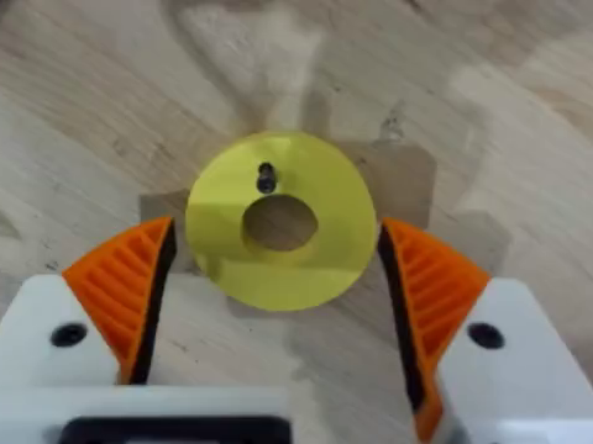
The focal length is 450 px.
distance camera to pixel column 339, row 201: 209 millimeters
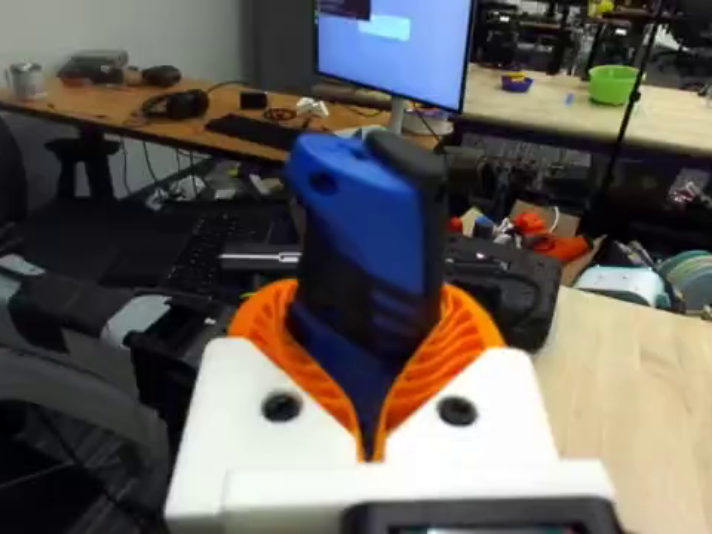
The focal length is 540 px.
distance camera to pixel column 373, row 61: 1653 millimeters
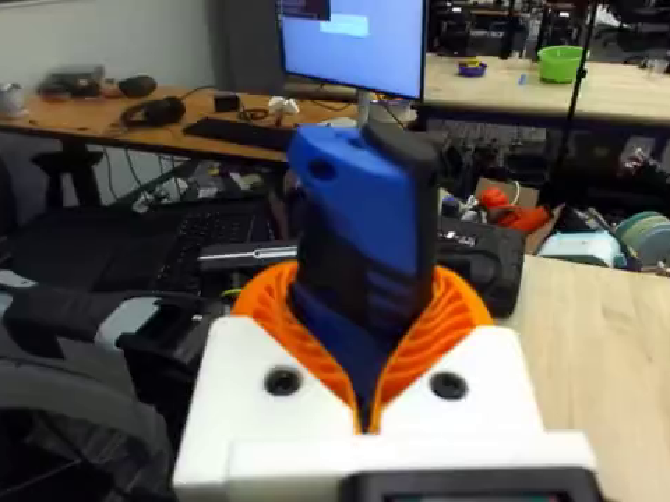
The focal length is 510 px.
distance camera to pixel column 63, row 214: 1950 millimeters
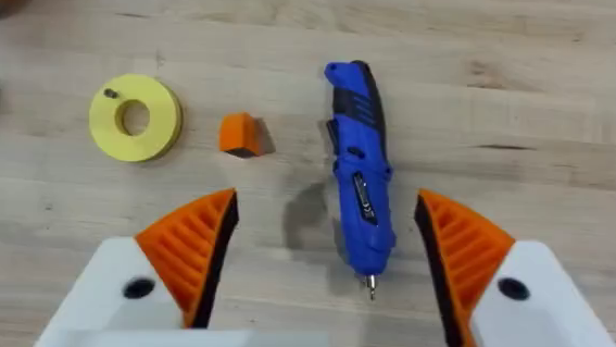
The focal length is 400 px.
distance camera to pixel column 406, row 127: 409 millimeters
